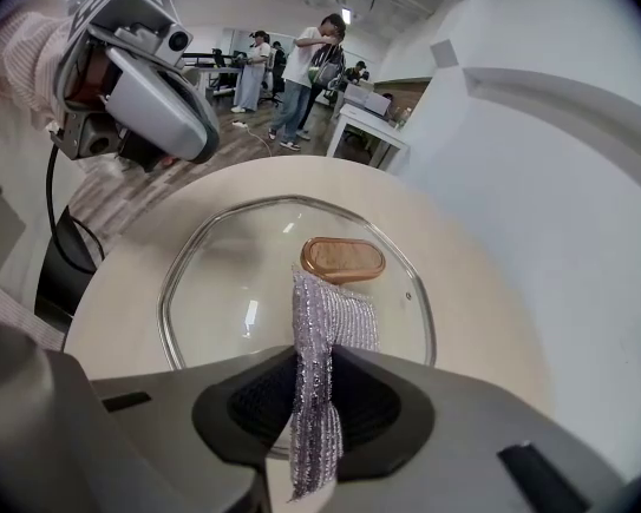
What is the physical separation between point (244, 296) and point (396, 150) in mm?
1727

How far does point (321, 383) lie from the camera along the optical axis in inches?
3.61

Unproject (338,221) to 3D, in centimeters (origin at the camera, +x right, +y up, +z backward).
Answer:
(2.8, 5.6, -27.9)

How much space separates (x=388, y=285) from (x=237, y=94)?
4.155 metres

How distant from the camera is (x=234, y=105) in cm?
269.7

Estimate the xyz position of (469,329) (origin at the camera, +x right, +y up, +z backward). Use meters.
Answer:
(0.257, -0.128, -0.244)

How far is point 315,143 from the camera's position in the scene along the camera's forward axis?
2661mm

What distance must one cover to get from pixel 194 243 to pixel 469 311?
446mm

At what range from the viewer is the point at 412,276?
0.264m

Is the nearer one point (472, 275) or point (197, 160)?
point (197, 160)

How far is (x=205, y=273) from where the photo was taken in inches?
6.43

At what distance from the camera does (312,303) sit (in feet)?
0.366

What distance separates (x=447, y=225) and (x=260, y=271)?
541 mm

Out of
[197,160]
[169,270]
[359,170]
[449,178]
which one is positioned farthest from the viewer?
[449,178]

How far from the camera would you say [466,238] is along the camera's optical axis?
47.7 cm

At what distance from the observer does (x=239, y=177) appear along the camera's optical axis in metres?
0.270

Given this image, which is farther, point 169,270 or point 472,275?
point 472,275

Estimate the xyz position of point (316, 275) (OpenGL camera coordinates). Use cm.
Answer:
(-0.2, -1.3, -12.3)

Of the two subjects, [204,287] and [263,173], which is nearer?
[204,287]

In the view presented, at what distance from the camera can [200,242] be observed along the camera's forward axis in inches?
6.93

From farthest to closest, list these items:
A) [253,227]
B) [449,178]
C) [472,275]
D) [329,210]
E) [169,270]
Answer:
[449,178] → [472,275] → [329,210] → [253,227] → [169,270]

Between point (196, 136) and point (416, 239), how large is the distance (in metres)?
0.381

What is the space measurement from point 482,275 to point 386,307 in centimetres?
38.6
